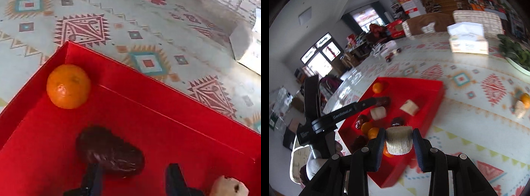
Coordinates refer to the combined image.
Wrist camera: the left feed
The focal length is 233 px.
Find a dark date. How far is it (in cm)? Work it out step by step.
Location: (110, 151)
Opposite edges: (77, 138), (144, 165)
Span in the image = √((144 - 77)² + (165 - 138)²) = 72 px
Physical span ≈ 5.1 cm
Distance = focal length · physical span / span in the image = 233 · 5.1 / 72 = 16.5 cm
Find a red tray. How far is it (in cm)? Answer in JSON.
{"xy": [158, 108], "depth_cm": 22.0}
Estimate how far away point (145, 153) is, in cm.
19.2
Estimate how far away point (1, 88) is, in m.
0.184
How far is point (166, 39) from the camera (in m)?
0.330
